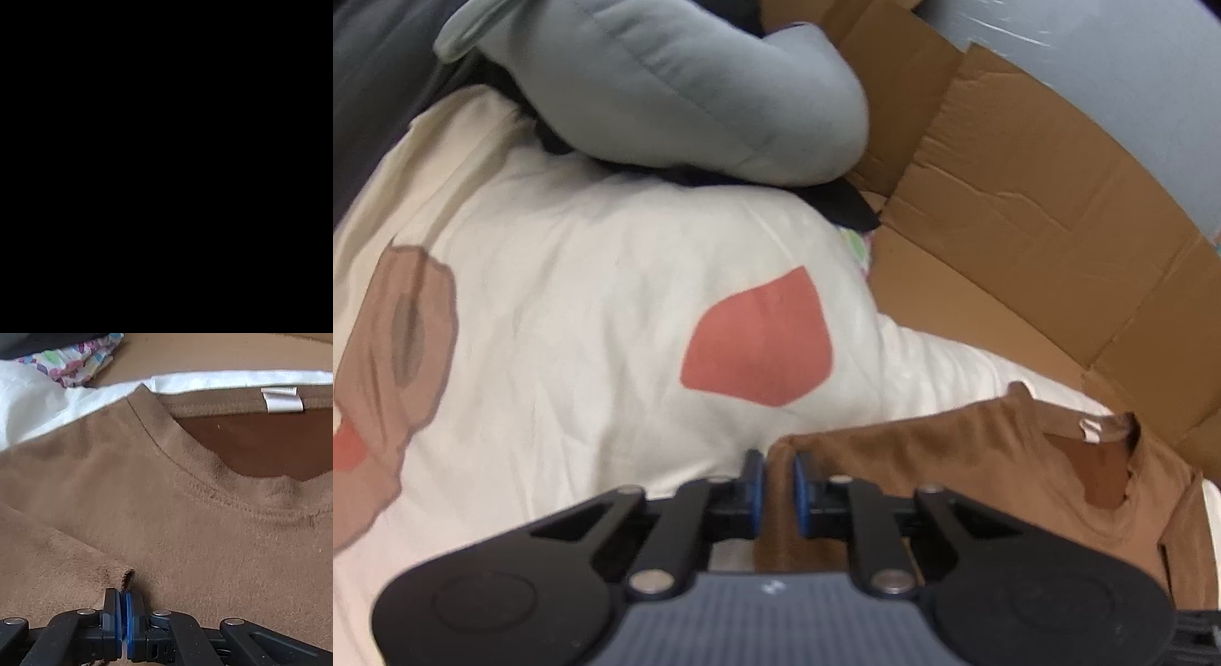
From where the picture was taken, the brown T-shirt @ (240, 536) is about 170mm away.
From the brown T-shirt @ (240, 536) to the colourful patterned cloth @ (82, 358) it is 289mm.
The camera is separated from the point at (329, 366) by 274mm.
Looking at the point at (250, 362) and the point at (60, 499), the one further back is the point at (250, 362).
Straight-line distance, the point at (32, 606) to the point at (250, 362): 289mm.
The photo places the colourful patterned cloth @ (82, 358) at a depth of 352mm.
Of the point at (18, 397) and the point at (32, 606), the camera is farther from the point at (18, 397).
Between the point at (36, 513) and the point at (60, 499), the distance is 19mm.
